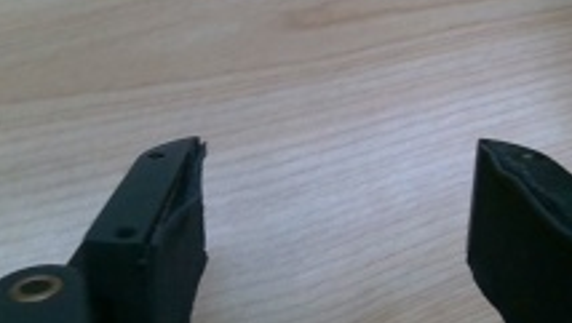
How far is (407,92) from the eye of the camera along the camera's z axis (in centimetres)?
15.9

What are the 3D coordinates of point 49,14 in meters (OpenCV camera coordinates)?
(-0.065, -0.040, 0.158)

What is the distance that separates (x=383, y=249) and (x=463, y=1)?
0.267ft

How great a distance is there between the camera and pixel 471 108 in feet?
0.523

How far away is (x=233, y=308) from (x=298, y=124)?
5.0 cm

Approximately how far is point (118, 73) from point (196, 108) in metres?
0.023

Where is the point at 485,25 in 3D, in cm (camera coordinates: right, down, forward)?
(5.9, -4.0, 17.0)

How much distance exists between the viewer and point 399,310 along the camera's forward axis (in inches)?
5.40

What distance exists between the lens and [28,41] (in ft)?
0.507

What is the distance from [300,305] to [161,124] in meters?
0.057

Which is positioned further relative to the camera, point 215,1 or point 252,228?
point 215,1

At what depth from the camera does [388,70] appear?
161mm

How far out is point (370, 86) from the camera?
6.26 inches

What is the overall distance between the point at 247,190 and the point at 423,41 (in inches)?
2.67

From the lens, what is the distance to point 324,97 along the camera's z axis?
0.157 meters

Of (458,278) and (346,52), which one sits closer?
(458,278)

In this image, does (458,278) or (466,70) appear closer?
(458,278)

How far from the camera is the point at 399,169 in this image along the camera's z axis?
151 mm

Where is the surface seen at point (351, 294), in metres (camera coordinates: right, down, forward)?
(0.016, 0.032, 0.138)

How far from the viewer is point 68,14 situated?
0.521 ft

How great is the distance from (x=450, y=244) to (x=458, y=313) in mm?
17
